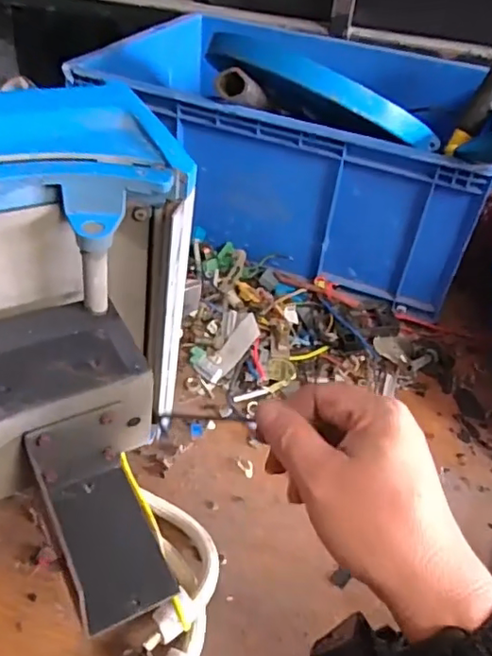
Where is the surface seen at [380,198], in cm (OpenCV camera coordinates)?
(13.7, -13.1, 59.3)

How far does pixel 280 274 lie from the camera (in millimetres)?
662

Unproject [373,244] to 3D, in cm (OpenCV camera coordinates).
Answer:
(13.8, -9.0, 62.8)

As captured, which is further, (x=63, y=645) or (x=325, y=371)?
(x=325, y=371)

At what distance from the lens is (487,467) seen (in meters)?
0.511

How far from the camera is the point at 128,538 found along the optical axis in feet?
1.140

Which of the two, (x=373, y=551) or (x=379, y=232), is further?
(x=379, y=232)

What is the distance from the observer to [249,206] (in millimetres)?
659

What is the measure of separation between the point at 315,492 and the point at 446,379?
37.1cm

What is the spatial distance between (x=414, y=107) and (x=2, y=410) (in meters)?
0.705

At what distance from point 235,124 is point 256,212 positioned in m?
0.104

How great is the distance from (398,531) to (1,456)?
0.681 ft

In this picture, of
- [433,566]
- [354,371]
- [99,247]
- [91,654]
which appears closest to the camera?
[433,566]

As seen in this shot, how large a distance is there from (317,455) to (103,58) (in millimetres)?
578

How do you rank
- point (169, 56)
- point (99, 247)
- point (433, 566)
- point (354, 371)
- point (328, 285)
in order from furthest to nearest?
point (169, 56) > point (328, 285) > point (354, 371) > point (99, 247) > point (433, 566)

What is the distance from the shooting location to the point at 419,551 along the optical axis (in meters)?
0.235

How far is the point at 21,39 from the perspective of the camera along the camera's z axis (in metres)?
1.420

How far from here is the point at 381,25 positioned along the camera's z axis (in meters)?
0.851

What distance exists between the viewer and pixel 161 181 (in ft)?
1.080

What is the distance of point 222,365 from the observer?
564 millimetres

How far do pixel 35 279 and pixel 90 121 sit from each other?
0.104 metres

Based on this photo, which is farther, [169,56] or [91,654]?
[169,56]

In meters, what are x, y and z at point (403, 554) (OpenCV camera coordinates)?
(0.064, 0.091, 0.236)
